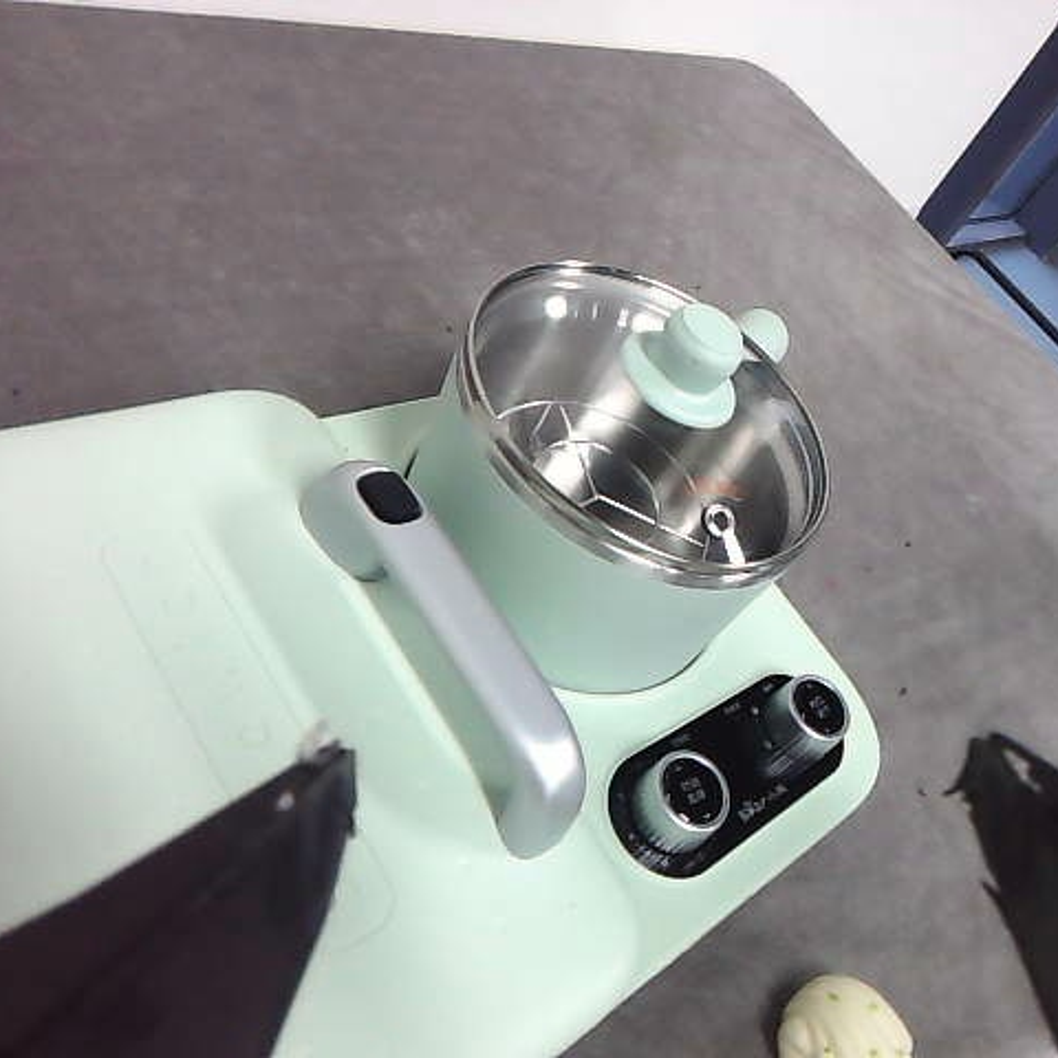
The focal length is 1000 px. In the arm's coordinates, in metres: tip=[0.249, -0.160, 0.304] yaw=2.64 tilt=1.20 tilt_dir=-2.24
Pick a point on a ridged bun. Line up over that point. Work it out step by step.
Ridged bun: pixel (843, 1021)
Going straight down, the gripper lands: below the picture
Offset right in the picture ≈ 0.190 m
Offset up in the picture ≈ 0.087 m
Picture right, in the arm's axes = (cos(yaw), sin(yaw)) = (cos(2.64), sin(2.64)) = (-0.877, 0.481)
Picture up, in the arm's axes = (-sin(yaw), cos(yaw)) = (-0.481, -0.877)
Move = offset right · picture right + offset up · picture up = 0.190 · (-0.877, 0.481) + 0.087 · (-0.481, -0.877) = (-0.208, 0.015) m
Goal = tip + move = (0.249, -0.160) + (-0.208, 0.015) = (0.041, -0.145) m
Length of the move = √((-0.208)² + 0.015²) = 0.209 m
Lined up already (within 0.02 m)? 0.209 ≥ 0.02, so no
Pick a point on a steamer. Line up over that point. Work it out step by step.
Steamer: pixel (583, 618)
Going straight down, the gripper lands: below the picture
Offset right in the picture ≈ 0.039 m
Offset up in the picture ≈ 0.173 m
Picture right, in the arm's axes = (cos(yaw), sin(yaw)) = (cos(2.64), sin(2.64)) = (-0.877, 0.481)
Picture up, in the arm's axes = (-sin(yaw), cos(yaw)) = (-0.481, -0.877)
Move = offset right · picture right + offset up · picture up = 0.039 · (-0.877, 0.481) + 0.173 · (-0.481, -0.877) = (-0.117, -0.133) m
Goal = tip + move = (0.249, -0.160) + (-0.117, -0.133) = (0.132, -0.293) m
Length of the move = √((-0.117)² + (-0.133)²) = 0.177 m
Lined up already (within 0.02 m)? 0.177 ≥ 0.02, so no
